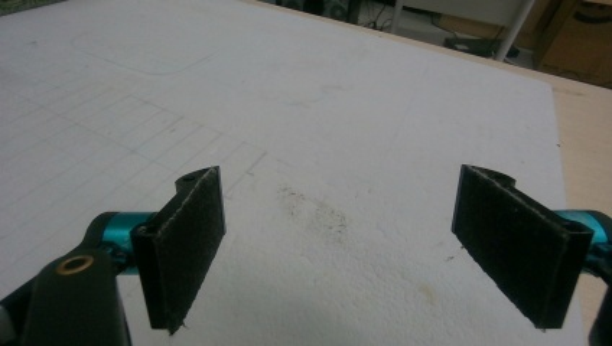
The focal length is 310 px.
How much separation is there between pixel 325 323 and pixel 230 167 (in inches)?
4.54

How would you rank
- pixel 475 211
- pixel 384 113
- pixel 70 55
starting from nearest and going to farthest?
pixel 475 211 → pixel 384 113 → pixel 70 55

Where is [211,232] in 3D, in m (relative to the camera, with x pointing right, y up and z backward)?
(-0.027, -0.018, -0.091)

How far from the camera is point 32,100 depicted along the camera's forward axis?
0.819 ft

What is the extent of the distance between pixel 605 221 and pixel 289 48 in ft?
1.077

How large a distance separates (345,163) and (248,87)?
0.408 feet

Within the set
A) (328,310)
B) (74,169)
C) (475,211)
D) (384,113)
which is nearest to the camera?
(475,211)

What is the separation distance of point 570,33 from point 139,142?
2271mm

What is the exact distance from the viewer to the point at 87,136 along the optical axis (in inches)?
8.77

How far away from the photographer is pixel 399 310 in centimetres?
14.9

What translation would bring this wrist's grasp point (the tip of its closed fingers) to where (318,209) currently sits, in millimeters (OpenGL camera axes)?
(-1, -16, -78)

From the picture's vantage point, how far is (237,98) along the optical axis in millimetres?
271

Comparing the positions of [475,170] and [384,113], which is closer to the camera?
[475,170]

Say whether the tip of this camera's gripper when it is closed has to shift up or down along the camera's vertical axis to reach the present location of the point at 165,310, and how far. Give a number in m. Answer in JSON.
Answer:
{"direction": "down", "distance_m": 0.022}

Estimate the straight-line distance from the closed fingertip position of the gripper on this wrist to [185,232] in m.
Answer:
0.054

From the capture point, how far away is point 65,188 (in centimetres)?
18.8

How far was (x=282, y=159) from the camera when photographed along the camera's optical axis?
0.219m

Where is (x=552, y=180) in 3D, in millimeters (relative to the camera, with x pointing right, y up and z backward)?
(177, -6, -223)

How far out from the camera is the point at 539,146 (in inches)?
9.93

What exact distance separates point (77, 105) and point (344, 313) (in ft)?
0.835

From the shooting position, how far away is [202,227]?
8.5 centimetres

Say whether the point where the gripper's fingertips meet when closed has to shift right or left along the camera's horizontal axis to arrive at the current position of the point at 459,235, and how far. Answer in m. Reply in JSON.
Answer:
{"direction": "right", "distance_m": 0.040}

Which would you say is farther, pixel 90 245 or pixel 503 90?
pixel 503 90

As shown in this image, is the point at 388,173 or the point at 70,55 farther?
the point at 70,55

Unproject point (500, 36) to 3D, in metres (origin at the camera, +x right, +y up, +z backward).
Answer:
(1.268, 0.886, -2.029)

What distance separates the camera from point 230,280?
0.154 meters

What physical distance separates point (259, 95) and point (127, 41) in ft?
0.593
